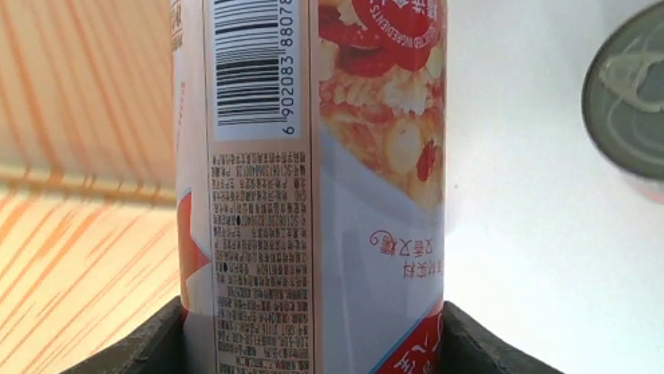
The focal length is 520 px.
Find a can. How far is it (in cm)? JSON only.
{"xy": [309, 35], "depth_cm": 9.0}
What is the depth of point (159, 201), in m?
0.197
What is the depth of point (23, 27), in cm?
17.4
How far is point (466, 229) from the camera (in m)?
0.361
